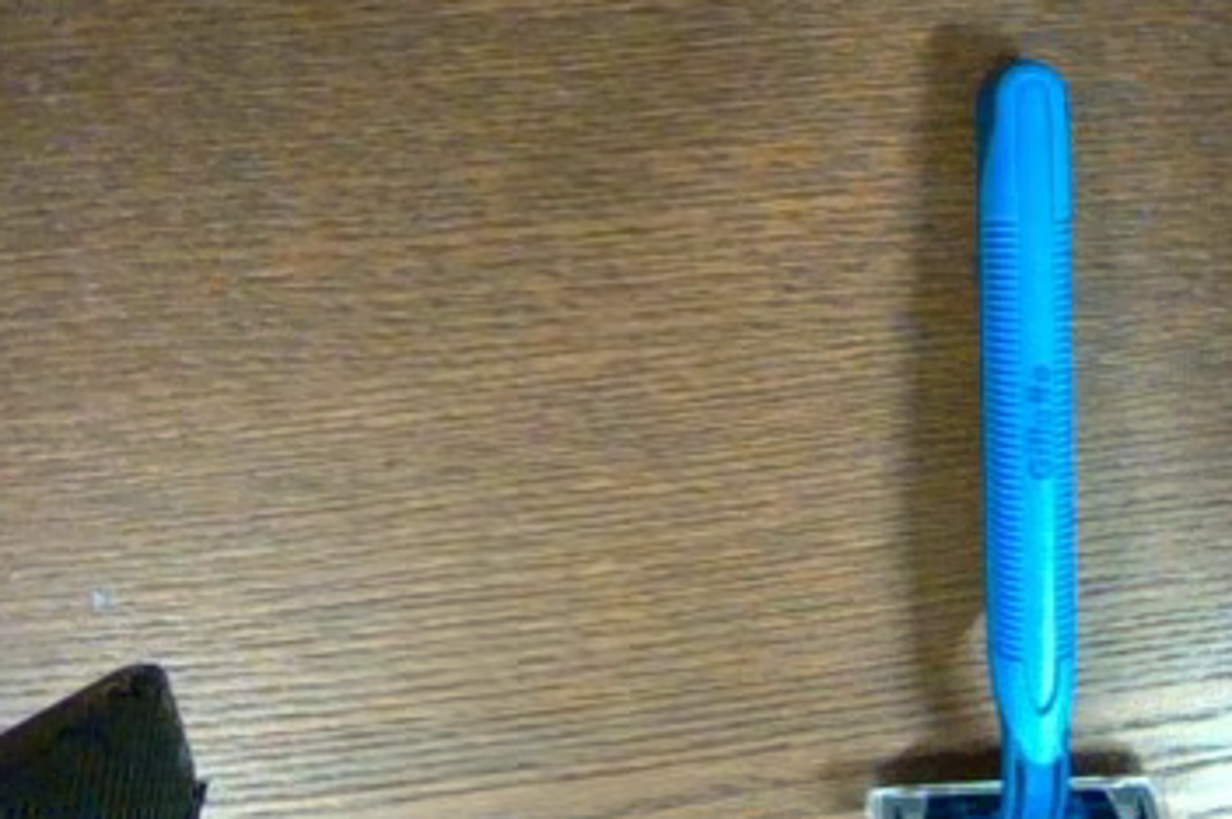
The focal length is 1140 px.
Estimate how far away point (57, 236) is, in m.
0.157
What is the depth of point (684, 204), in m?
0.156
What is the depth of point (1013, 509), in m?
0.148
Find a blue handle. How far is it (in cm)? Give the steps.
Pixel: (1027, 103)
Edges: (985, 455), (1073, 454)
Size in the image = √((1073 - 985)² + (455 - 454)²) = 88 px
Physical size ≈ 1.1 cm
Depth = focal length × physical size / size in the image = 1140 × 1.1 / 88 = 14.2 cm
